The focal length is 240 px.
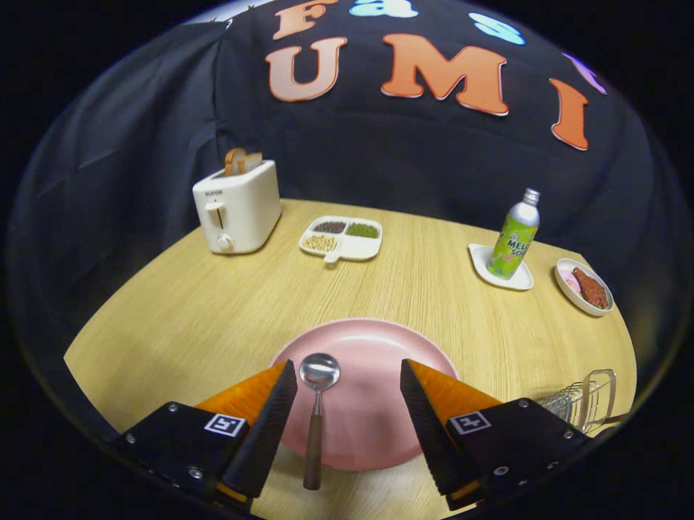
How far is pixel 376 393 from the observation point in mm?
210

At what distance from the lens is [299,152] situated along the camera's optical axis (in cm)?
69.5

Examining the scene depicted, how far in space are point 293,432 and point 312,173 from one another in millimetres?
773

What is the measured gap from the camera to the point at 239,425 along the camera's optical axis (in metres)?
0.060

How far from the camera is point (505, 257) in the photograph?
36.3 cm

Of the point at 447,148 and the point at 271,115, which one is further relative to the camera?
the point at 271,115

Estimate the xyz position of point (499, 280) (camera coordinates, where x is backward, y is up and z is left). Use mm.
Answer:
(-380, -41, -287)

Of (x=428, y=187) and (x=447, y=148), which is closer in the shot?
(x=447, y=148)

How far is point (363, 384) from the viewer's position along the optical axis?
8.68 inches

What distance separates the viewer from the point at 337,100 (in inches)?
21.20

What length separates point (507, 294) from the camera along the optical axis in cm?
35.4

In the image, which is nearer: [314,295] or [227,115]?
[314,295]

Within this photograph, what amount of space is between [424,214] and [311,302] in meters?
0.519

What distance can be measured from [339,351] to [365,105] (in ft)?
2.237

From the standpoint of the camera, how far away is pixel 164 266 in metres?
0.409

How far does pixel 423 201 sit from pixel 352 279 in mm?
434

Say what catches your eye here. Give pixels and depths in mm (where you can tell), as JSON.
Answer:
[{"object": "plate", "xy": [379, 347], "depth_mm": 263}, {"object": "holder", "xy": [585, 401]}, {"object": "spoon", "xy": [316, 404], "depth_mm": 189}, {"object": "bench", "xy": [415, 274], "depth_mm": 405}]

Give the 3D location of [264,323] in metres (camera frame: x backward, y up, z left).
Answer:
(-0.299, -0.099, 0.113)
